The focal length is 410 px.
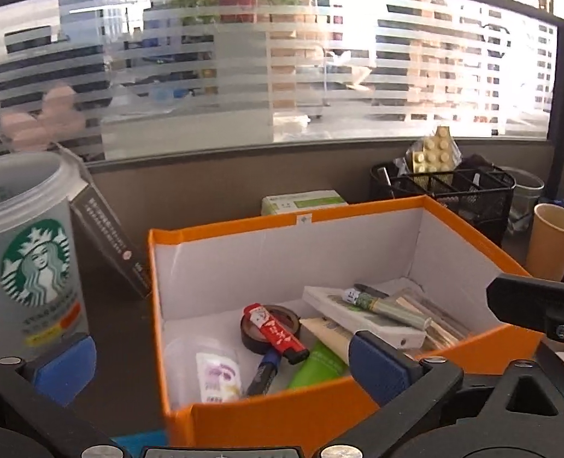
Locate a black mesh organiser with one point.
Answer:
(447, 194)

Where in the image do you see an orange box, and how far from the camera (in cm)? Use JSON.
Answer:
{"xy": [250, 418], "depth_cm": 19.4}

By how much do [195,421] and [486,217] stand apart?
44.0 centimetres

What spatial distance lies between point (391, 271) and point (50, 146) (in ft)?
1.35

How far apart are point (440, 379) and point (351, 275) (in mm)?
350

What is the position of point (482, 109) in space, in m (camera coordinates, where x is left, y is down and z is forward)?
(-0.305, -0.177, 0.541)

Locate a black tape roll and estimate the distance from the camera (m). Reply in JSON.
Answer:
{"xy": [291, 317], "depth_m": 0.379}

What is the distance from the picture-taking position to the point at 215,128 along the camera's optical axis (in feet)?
1.48

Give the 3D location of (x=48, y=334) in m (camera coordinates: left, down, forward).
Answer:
(0.197, 0.091, 0.300)

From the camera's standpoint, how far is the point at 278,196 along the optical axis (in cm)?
49.5

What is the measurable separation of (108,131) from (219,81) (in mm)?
137

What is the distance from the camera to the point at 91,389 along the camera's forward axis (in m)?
0.31

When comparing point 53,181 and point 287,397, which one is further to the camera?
point 53,181

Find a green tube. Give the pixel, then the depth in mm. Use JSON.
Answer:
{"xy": [318, 366], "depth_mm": 321}

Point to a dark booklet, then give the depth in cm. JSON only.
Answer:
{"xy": [113, 238], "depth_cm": 37.1}

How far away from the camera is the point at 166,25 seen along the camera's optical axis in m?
0.38

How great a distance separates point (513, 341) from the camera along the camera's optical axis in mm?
247

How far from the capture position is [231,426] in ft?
0.64

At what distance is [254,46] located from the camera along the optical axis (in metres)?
0.42

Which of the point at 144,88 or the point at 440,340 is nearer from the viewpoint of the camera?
the point at 440,340

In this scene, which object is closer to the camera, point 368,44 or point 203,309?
point 203,309

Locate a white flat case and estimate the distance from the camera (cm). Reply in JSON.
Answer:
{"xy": [365, 319], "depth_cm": 31.9}

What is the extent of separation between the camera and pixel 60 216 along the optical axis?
289mm
